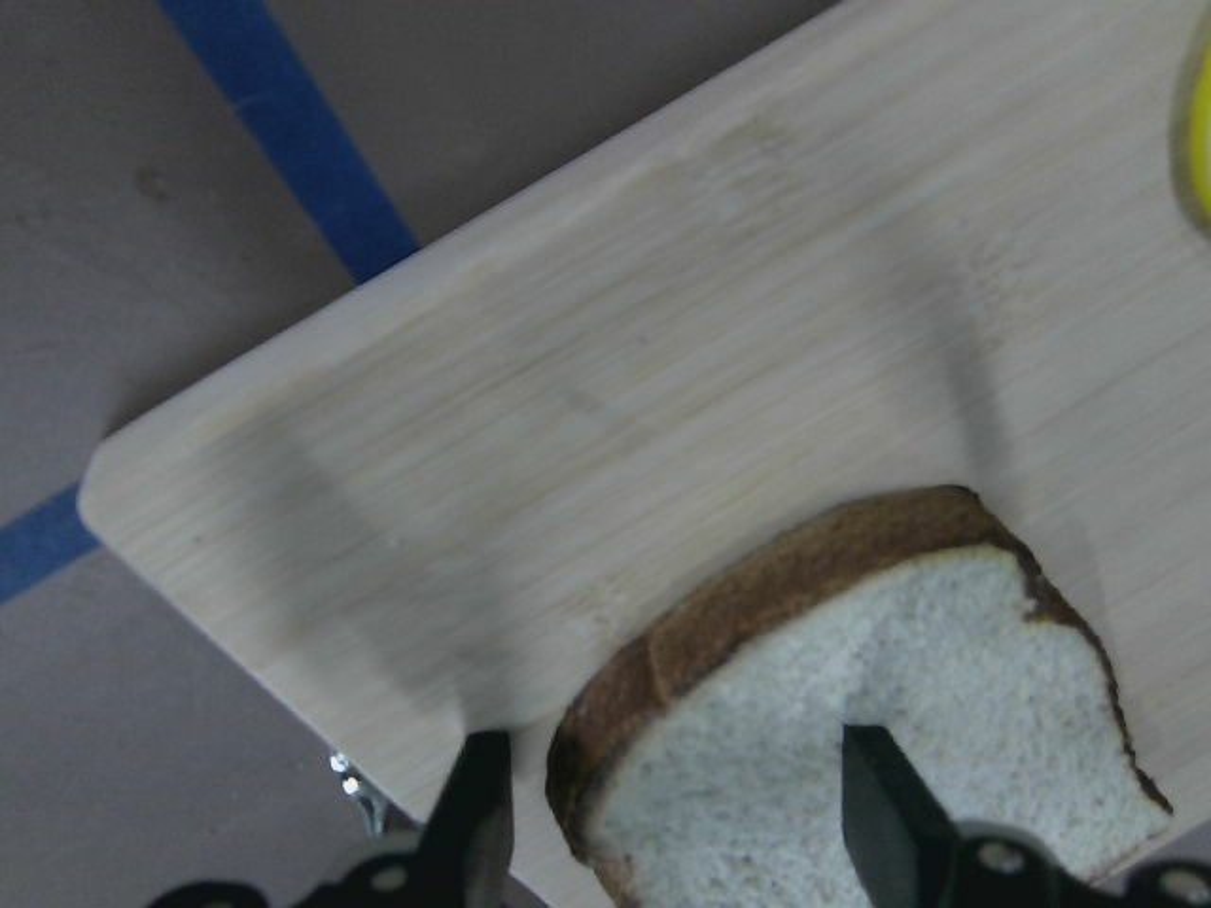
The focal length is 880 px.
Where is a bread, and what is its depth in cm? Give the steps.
Location: (897, 613)
Edge pixels: (575, 854), (1096, 637)
Size in pixels = √((1096 − 575)² + (854 − 637)²) = 564 px
True size ≈ 9.8 cm
Depth = focal length × true size ÷ size in pixels = 880 × 9.8 ÷ 564 = 15.3 cm
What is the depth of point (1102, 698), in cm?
16.4
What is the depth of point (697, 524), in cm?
13.7
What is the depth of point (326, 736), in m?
0.136
